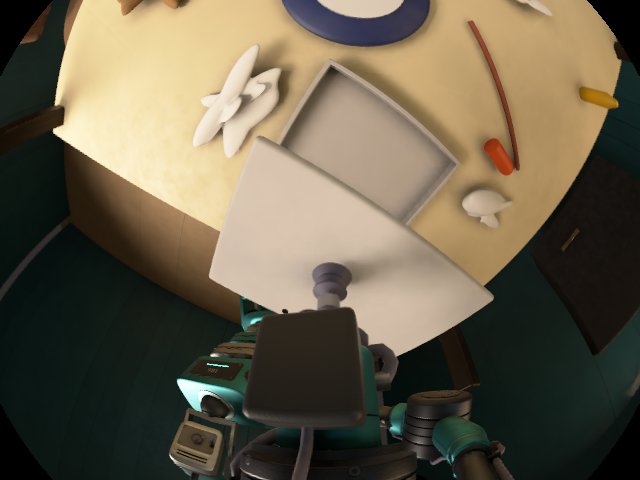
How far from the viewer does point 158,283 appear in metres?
1.843

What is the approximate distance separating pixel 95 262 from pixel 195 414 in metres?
2.466

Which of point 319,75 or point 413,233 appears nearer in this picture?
point 413,233

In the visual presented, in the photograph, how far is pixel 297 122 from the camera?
0.311m

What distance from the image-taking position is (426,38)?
0.214 meters

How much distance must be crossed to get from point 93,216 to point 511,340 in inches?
164.97

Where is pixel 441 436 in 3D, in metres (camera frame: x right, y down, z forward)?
(0.124, 0.200, 0.130)

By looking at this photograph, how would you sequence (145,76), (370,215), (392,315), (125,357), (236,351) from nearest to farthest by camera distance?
(370,215) < (392,315) < (145,76) < (236,351) < (125,357)

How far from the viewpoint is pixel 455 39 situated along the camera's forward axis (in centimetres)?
20.3

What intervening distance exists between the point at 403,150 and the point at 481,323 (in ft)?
7.044

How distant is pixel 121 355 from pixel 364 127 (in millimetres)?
2327

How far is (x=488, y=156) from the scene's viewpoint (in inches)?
12.76

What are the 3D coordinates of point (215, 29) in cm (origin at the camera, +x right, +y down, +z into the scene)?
(-17.5, -35.3, 20.8)

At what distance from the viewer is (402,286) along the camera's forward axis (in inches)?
5.14

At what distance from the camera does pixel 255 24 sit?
0.212 metres

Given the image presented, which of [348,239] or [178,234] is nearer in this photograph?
[348,239]

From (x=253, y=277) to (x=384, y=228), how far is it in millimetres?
93

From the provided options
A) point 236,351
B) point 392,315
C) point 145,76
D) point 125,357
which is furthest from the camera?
point 125,357

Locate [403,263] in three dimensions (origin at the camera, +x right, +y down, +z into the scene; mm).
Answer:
(49, 14, 119)

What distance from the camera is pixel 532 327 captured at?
108.4 centimetres

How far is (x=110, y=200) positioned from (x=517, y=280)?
150.05 inches

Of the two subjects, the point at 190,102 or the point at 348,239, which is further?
the point at 190,102

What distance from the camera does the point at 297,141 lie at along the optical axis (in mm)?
330
